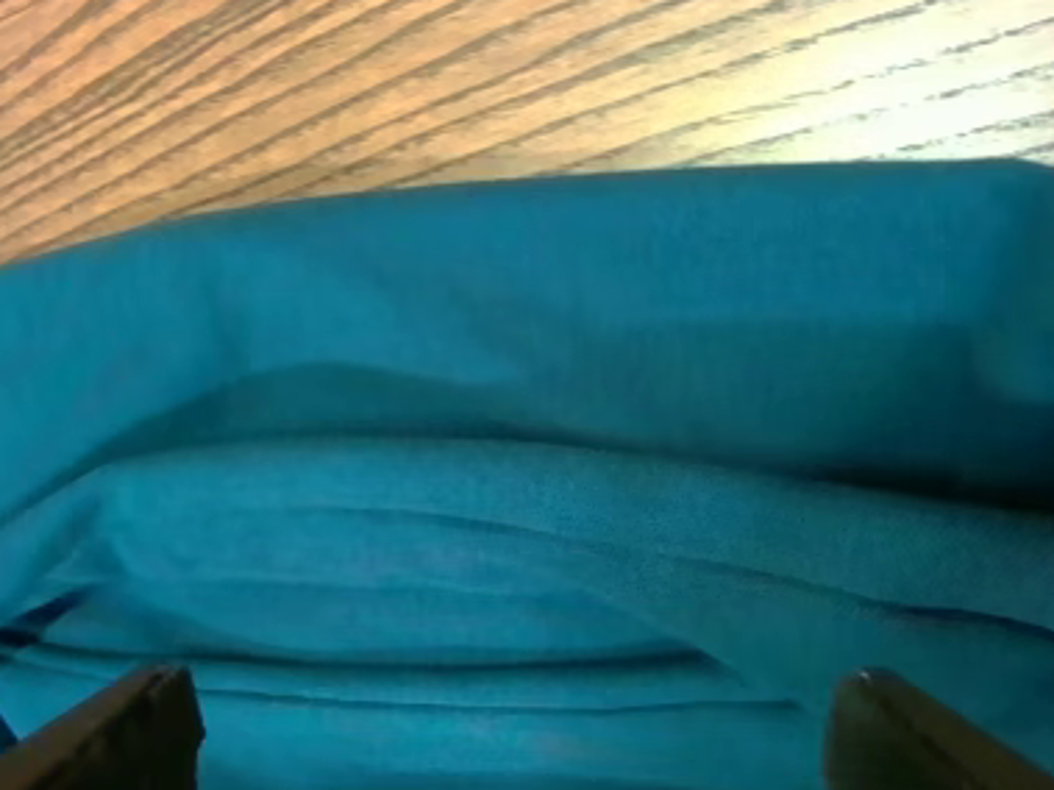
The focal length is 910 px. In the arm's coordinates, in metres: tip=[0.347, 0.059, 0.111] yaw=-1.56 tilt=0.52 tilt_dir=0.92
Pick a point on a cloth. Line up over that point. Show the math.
Cloth: pixel (552, 460)
Where the gripper would land: (700, 517)
Error right in the picture: about -0.034 m
Error up in the picture: about 0.006 m
Picture right, in the arm's axes = (cos(yaw), sin(yaw)) = (cos(-1.56), sin(-1.56)) = (0.011, -1.000)
Picture up, in the arm's axes = (-sin(yaw), cos(yaw)) = (1.000, 0.011)
Move = error right * picture right + error up * picture up = -0.034 * (0.011, -1.000) + 0.006 * (1.000, 0.011) = (0.006, 0.034) m
New position = tip + move = (0.347, 0.059) + (0.006, 0.034) = (0.353, 0.093) m
Distance to move = sqrt(0.006^2 + 0.034^2) = 0.035 m
Lined up to begin with (within 0.02 m)? 0.035 >= 0.02, so no
